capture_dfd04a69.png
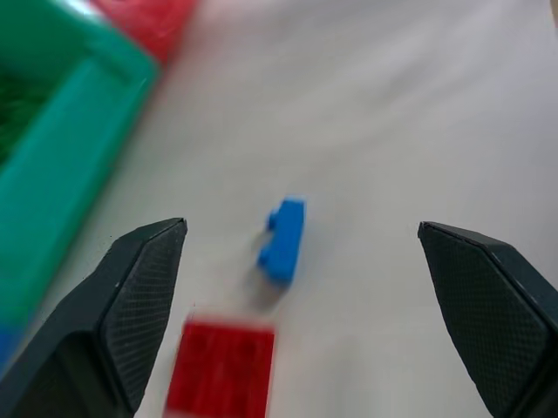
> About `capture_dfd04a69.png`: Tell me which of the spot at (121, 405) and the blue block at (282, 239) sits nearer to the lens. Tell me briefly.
The spot at (121, 405).
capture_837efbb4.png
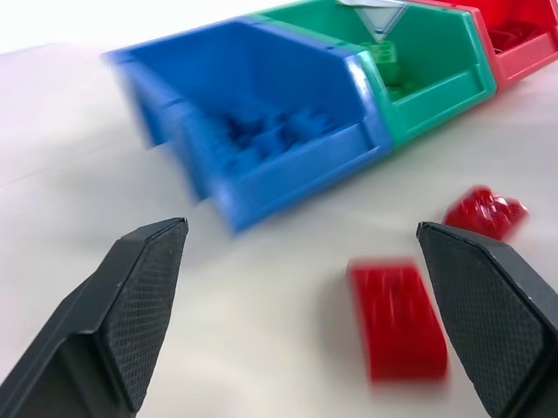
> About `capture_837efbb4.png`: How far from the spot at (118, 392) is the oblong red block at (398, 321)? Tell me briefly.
Roughly 113 millimeters in a straight line.
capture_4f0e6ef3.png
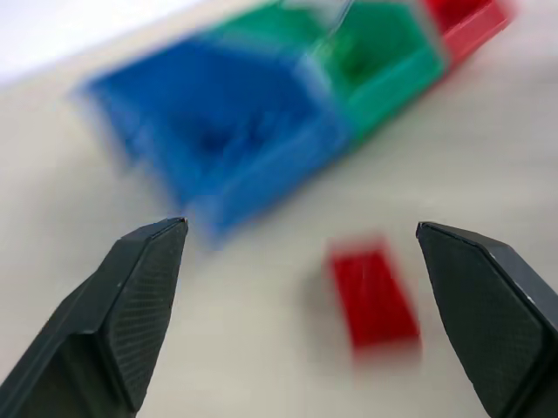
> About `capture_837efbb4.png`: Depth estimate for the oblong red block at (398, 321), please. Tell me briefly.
Approximately 142 millimeters.
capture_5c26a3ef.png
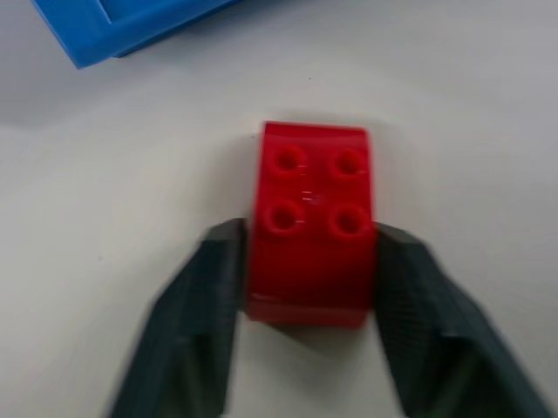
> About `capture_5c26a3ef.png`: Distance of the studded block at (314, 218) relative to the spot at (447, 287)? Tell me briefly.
Roughly 34 millimeters in a straight line.
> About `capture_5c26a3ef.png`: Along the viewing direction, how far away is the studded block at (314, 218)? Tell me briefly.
Approximately 87 millimeters.
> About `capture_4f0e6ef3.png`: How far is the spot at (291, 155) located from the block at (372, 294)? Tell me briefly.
roughly 94 millimeters
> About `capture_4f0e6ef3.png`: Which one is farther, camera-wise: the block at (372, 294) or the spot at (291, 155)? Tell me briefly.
The more distant is the spot at (291, 155).
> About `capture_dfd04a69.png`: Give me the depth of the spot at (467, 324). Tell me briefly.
Close to 78 millimeters.
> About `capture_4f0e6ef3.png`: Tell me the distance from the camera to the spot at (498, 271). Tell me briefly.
Roughly 68 millimeters from the viewpoint.
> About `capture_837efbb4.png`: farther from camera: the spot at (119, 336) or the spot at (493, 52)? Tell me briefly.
The farther one is the spot at (493, 52).
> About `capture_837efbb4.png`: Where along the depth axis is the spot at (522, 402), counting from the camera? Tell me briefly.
About 62 millimeters.
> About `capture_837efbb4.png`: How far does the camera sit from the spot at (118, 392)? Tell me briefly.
It's 62 millimeters away.
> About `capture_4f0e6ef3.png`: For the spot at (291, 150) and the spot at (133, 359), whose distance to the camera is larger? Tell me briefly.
The spot at (291, 150) is more distant.
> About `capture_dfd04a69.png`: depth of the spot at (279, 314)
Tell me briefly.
Roughly 143 millimeters.
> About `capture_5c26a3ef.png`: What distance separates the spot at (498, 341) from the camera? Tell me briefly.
It's roughly 64 millimeters from the lens.
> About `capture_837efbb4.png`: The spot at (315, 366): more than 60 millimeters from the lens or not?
Yes
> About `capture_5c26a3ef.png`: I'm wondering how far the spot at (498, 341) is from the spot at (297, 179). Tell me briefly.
The distance is about 56 millimeters.
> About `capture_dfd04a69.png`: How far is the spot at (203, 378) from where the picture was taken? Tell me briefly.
Approximately 119 millimeters.
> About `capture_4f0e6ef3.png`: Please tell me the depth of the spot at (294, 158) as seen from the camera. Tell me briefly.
Maybe 210 millimeters.
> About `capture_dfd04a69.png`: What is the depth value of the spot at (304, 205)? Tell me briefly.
Around 170 millimeters.
